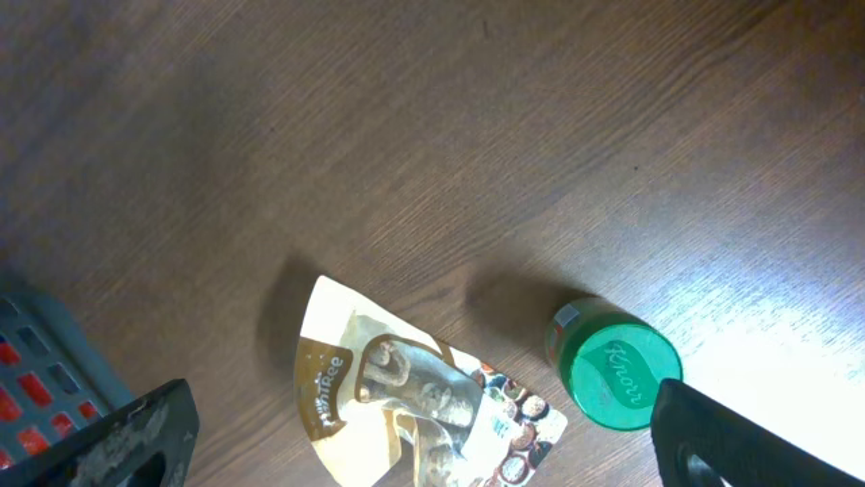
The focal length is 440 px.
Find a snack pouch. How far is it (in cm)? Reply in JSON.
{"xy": [392, 386], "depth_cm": 31.4}
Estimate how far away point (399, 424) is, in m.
0.319
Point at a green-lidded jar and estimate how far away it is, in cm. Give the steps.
Pixel: (614, 359)
Opposite edges: (577, 404), (638, 318)
Span in the image = √((638 − 577)² + (404 − 318)²) = 105 px
Actual span ≈ 6.2 cm
Distance = focal length × actual span ÷ span in the image = 440 × 6.2 ÷ 105 = 26.0 cm
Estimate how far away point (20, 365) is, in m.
0.302
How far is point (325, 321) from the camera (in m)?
0.321
